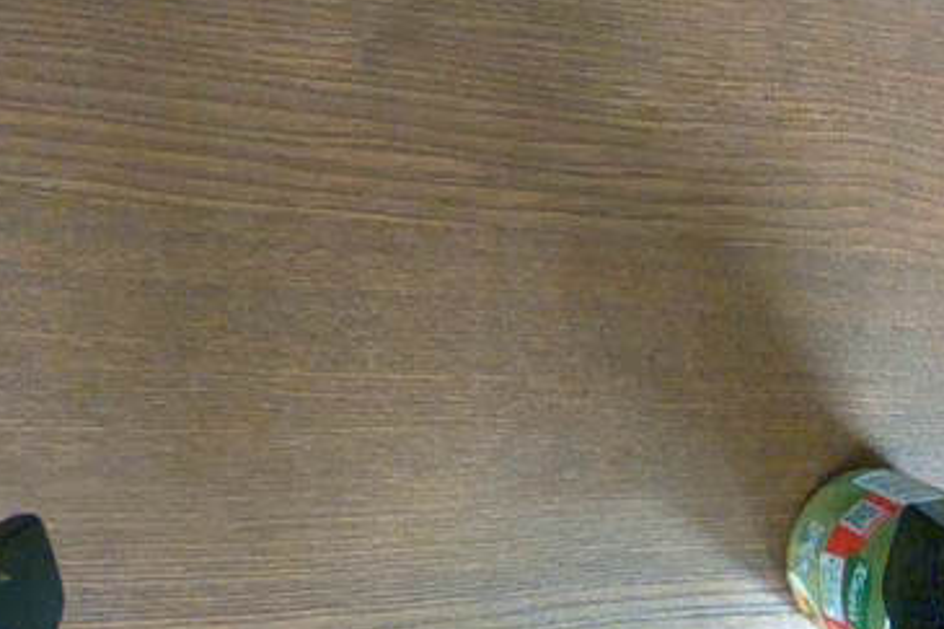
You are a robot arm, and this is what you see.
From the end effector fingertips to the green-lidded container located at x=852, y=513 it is 24.4 cm.
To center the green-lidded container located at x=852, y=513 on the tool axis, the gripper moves 13.1 cm to the right and 13.6 cm down.
